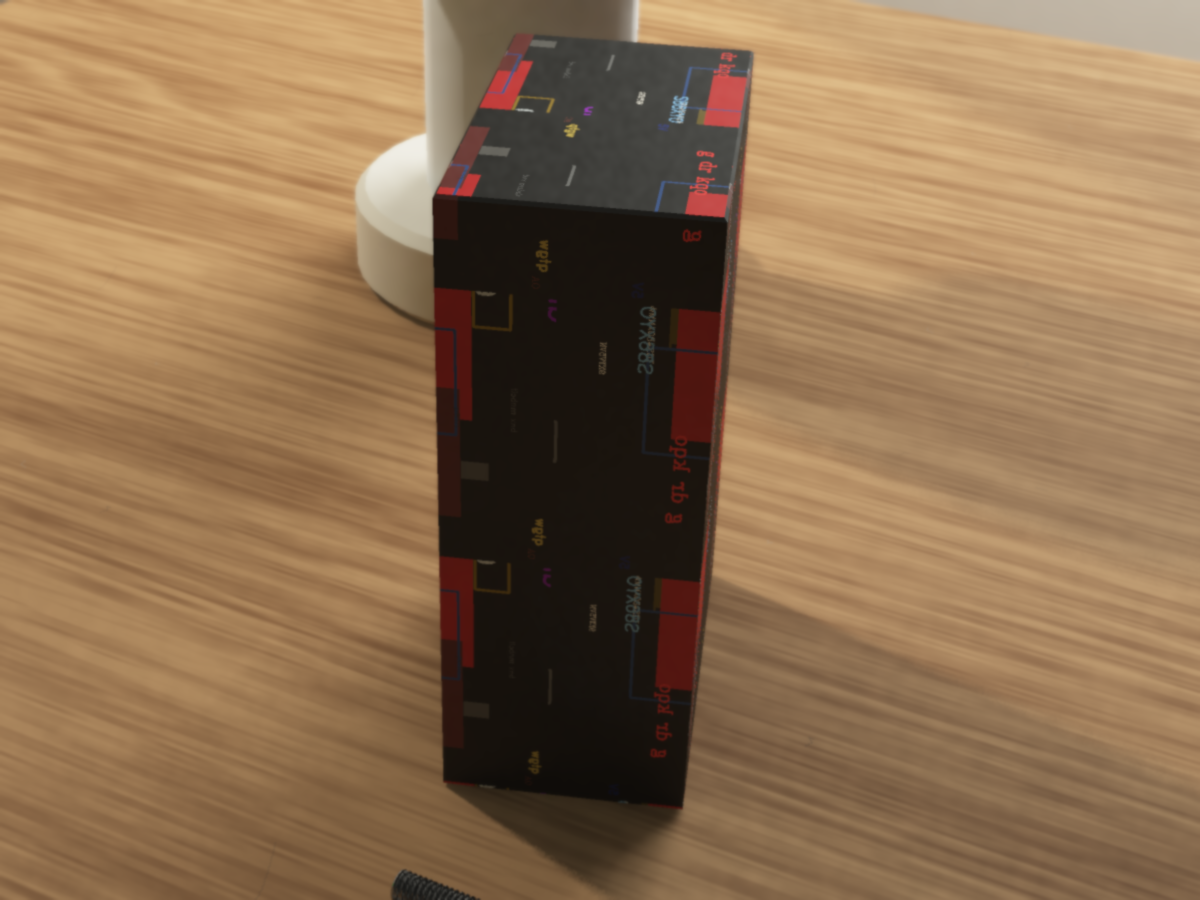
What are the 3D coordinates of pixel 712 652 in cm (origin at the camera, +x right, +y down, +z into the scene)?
(3.2, 5.7, 50.3)

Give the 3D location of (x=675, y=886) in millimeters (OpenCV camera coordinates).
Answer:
(18, 104, 427)

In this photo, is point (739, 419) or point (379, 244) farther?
point (379, 244)

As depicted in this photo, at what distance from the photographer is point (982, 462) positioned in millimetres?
593

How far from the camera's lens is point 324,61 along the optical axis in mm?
891

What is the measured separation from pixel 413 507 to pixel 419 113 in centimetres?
32.9

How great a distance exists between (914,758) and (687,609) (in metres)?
0.09

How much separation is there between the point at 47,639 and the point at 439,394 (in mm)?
171

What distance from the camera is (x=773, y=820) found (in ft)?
1.47

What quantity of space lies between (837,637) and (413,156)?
0.29 metres

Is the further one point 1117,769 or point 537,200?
point 1117,769

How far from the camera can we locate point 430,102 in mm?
659

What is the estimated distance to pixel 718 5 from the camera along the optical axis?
38.74 inches

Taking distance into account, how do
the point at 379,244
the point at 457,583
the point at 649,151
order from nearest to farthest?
the point at 649,151
the point at 457,583
the point at 379,244

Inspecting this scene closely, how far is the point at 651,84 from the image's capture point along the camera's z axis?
16.75 inches

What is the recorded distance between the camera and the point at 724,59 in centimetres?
44.2

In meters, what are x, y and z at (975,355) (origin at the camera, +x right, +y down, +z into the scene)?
(0.137, -0.035, 0.655)

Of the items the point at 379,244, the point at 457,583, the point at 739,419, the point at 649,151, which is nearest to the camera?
the point at 649,151

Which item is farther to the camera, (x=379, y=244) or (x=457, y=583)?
(x=379, y=244)

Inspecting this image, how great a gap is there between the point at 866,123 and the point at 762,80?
0.227ft

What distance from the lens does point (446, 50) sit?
2.084ft

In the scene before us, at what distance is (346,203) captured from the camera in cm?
74.9

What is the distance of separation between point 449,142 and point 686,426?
0.29 meters
